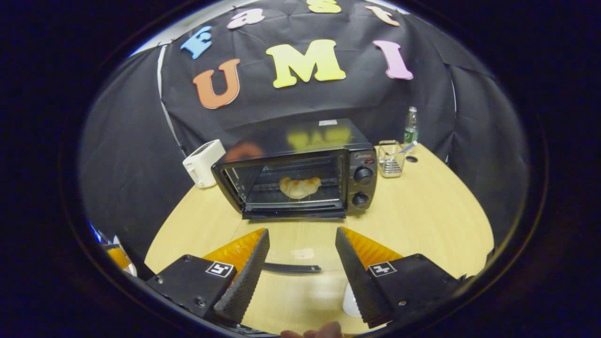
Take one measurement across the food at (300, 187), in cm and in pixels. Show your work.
Real size ≈ 9.6 cm
Opposite edges: (279, 187), (318, 188)
Size in the image = √((318 - 279)² + (188 - 187)²) = 39 px
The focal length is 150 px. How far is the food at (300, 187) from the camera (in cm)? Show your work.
Distance = focal length × real size / size in the image = 150 × 9.6 / 39 = 36.9 cm
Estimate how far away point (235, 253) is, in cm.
9.2
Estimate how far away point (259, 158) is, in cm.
25.4
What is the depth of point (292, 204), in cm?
34.3
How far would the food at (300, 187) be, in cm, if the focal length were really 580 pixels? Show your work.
Distance = focal length × real size / size in the image = 580 × 9.6 / 39 = 142.8 cm
